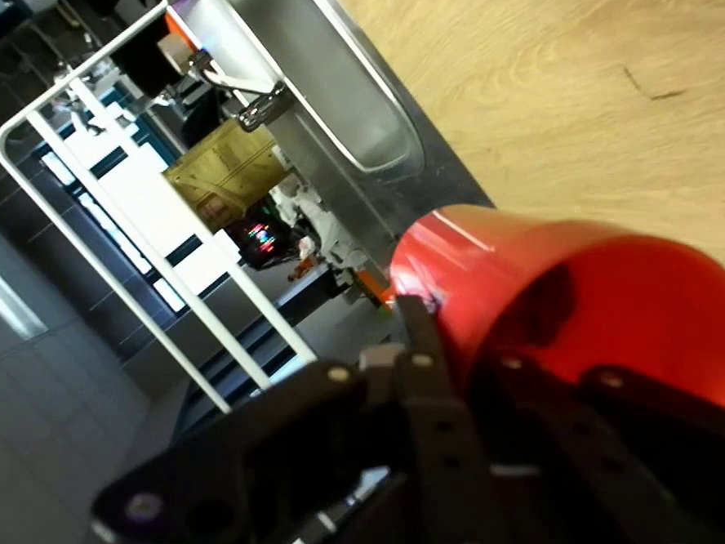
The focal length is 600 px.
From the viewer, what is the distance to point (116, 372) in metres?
5.255

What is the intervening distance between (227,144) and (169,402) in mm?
4436

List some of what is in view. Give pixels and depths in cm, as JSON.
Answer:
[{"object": "cup", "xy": [478, 256], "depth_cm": 15.7}]

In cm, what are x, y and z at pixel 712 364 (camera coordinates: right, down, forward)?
(9.1, 2.4, 16.5)

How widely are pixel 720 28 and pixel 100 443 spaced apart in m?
4.478

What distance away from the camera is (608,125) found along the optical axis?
445 mm

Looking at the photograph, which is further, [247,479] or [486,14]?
[486,14]

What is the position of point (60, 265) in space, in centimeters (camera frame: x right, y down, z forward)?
(-296.3, -6.9, 566.1)

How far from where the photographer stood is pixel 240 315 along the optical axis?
5.749 m

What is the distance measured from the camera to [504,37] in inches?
18.04

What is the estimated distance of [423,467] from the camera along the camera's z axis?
0.289ft

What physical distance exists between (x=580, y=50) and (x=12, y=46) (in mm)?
6344

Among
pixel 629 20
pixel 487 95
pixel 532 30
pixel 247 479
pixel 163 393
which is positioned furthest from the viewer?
pixel 163 393

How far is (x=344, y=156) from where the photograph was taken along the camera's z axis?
105.7 centimetres

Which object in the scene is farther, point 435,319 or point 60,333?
point 60,333

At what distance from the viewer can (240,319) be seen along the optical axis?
5752 mm

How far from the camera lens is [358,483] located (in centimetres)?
12.5

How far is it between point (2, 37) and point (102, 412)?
3639 millimetres
